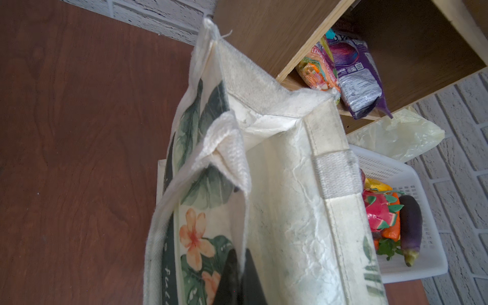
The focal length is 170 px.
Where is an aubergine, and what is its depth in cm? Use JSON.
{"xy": [410, 214], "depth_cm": 46.9}
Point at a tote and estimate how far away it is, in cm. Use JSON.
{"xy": [267, 129], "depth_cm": 17.9}
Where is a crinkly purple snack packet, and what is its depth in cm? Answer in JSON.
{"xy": [360, 83], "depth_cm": 29.3}
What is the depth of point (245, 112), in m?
0.147
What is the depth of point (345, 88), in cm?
29.5
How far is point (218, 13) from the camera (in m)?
0.350
